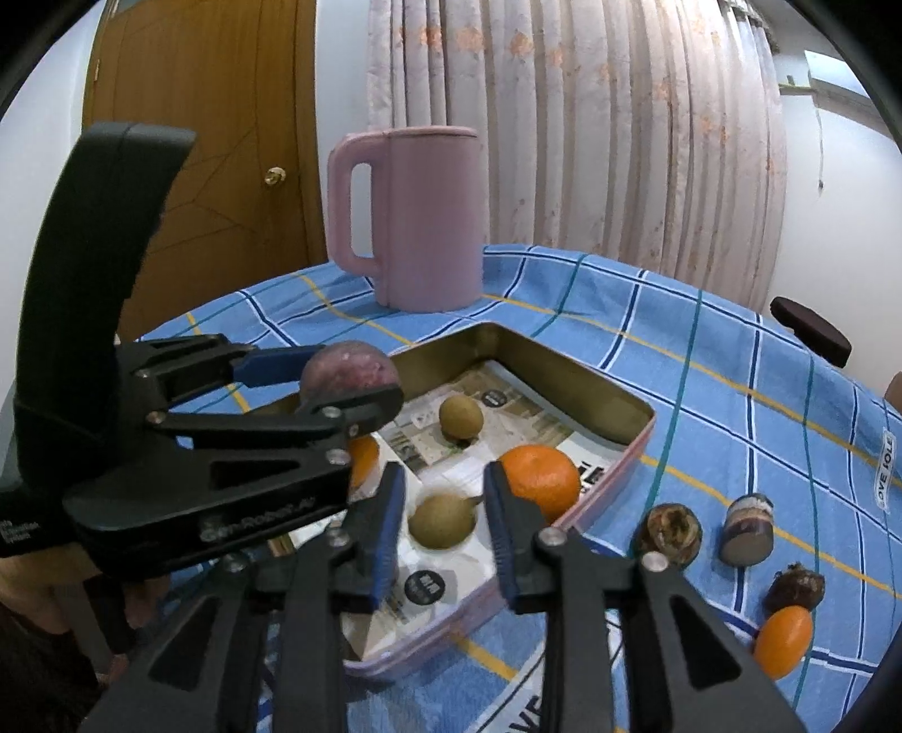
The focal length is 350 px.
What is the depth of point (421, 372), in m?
0.248
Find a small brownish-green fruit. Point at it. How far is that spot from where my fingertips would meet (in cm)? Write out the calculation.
Where the fingertips would meet: pixel (443, 481), depth ≈ 12.9 cm
Small brownish-green fruit: pixel (461, 418), depth ≈ 21.2 cm
Ahead = object depth - fingertip depth = 21.2 - 12.9 = 8.3 cm
Right of the fingertips ≈ 1.2 cm
Down from the fingertips ≈ -1.6 cm
Distance = √(ahead² + right² + down²) = √(8.3² + 1.2² + (-1.6)²) = 8.5 cm
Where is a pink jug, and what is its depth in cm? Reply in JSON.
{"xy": [424, 265], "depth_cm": 36.7}
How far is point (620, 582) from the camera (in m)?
0.063
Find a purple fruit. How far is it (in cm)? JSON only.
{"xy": [345, 367], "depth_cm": 15.2}
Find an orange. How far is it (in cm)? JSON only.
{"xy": [543, 474], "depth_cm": 15.0}
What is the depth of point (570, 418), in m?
0.233
